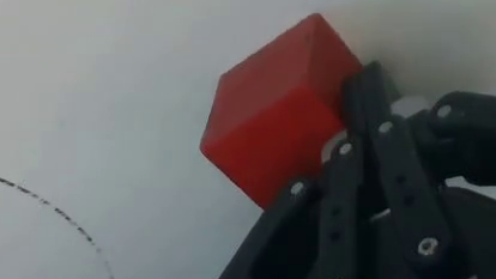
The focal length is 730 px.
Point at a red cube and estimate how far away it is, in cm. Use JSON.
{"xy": [276, 115], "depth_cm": 24.3}
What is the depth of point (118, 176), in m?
0.34
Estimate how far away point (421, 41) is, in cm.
27.2
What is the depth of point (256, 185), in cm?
26.1
